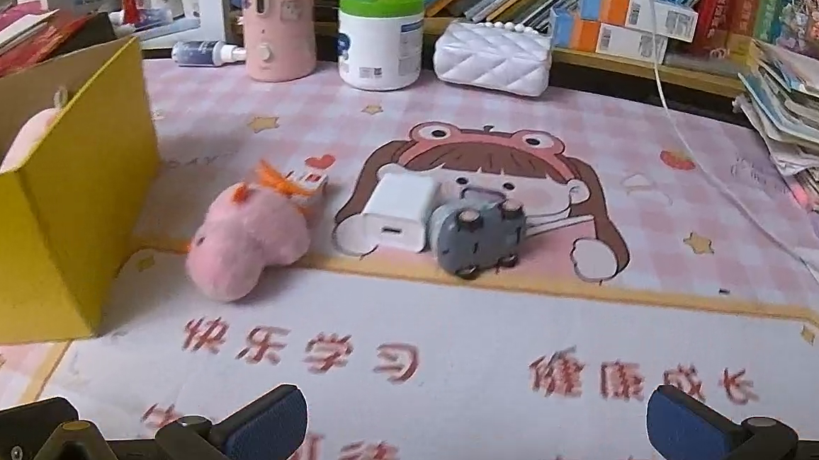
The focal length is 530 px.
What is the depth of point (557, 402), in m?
0.262
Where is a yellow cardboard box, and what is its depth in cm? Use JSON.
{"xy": [32, 232], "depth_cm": 19.9}
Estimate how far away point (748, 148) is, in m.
0.536
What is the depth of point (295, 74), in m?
0.545
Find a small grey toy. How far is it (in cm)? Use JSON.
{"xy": [483, 232], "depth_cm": 31.0}
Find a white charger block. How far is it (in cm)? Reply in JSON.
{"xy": [398, 210], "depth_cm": 33.1}
